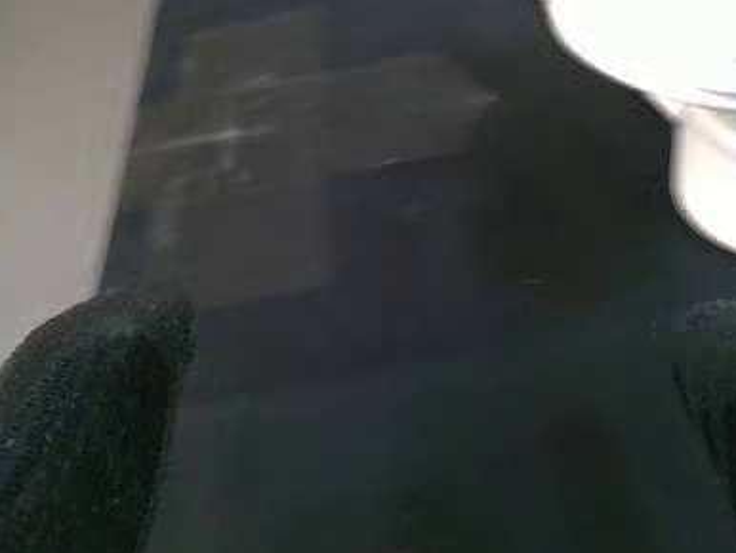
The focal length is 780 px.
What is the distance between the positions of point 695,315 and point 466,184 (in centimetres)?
18.6

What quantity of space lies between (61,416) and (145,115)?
11.66 inches

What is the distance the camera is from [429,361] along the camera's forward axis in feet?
0.792

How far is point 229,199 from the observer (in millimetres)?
303

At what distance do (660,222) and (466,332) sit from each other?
0.075m

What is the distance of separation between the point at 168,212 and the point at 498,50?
0.498ft

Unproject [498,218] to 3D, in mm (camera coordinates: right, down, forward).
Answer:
(46, -20, 267)

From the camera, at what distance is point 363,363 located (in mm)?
246

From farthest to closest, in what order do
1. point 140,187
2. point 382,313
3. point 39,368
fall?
point 140,187
point 382,313
point 39,368

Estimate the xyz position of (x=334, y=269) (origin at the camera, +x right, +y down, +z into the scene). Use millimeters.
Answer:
(-12, -3, 270)

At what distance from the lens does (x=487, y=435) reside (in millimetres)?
223

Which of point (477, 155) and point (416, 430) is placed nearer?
point (416, 430)

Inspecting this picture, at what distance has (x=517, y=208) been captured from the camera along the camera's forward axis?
268 millimetres

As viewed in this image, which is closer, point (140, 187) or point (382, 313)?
point (382, 313)

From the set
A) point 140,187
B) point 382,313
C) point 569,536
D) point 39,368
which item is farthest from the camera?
point 140,187

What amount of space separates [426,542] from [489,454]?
0.096ft

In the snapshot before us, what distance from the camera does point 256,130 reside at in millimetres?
324

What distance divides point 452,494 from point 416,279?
7.4 cm

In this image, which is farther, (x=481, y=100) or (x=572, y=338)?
(x=481, y=100)

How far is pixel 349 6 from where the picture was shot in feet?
1.172

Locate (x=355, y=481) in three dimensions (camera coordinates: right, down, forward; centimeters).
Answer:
(-0.3, 5.8, 22.4)

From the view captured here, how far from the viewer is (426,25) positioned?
33.6 cm

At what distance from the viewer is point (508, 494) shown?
0.213m
